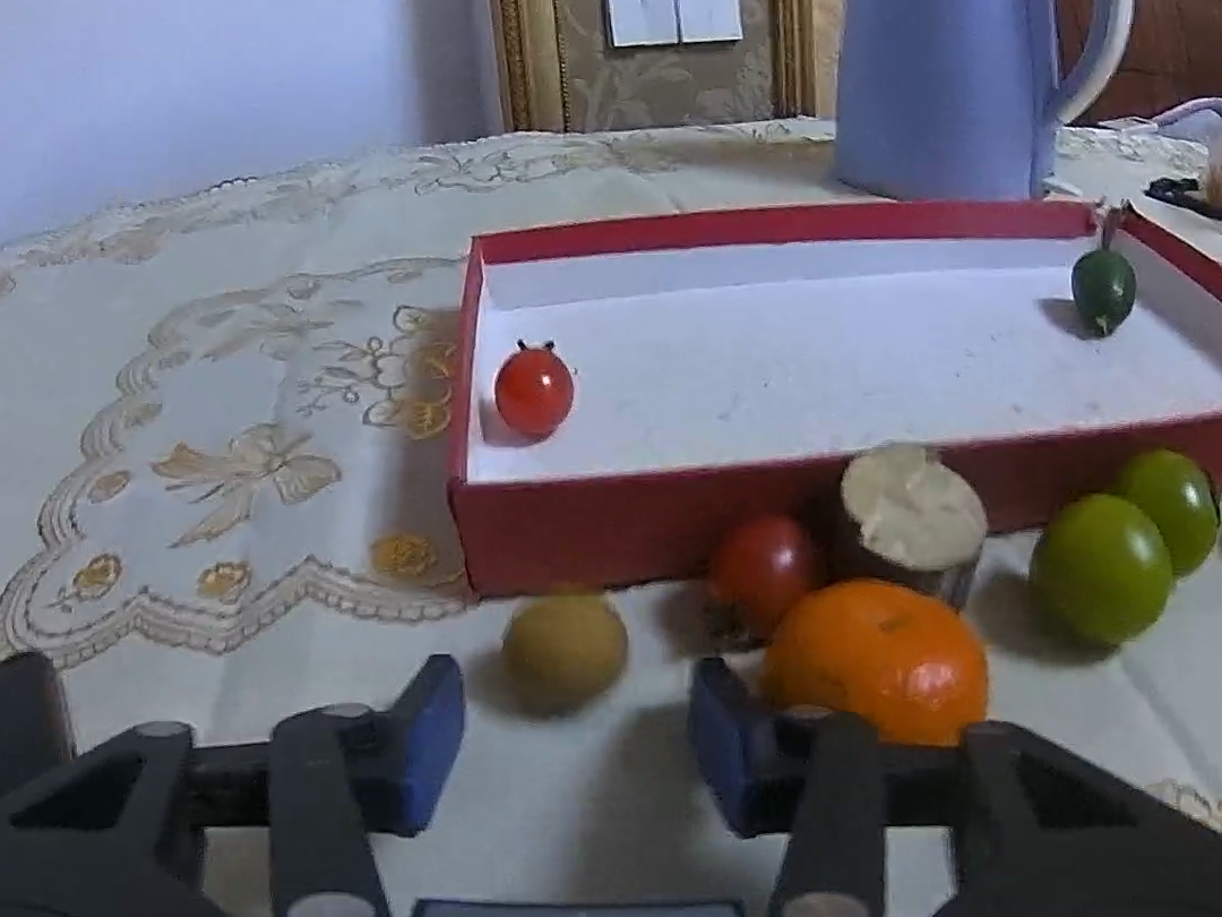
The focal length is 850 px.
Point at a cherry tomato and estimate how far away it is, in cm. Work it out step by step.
Position in the image: (532, 387)
Opposite edges: (534, 346), (534, 438)
Apparent size = 438 - 346 = 92 px
Physical size ≈ 2.9 cm
Distance = focal length * physical size / apparent size = 850 * 2.9 / 92 = 26.8 cm
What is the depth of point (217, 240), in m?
0.509
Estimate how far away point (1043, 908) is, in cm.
5.5
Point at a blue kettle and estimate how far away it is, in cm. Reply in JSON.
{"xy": [953, 92], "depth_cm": 43.1}
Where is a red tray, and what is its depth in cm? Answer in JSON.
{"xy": [739, 352], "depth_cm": 30.5}
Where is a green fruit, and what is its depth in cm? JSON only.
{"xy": [1103, 576], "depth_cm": 15.9}
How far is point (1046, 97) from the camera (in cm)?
42.8
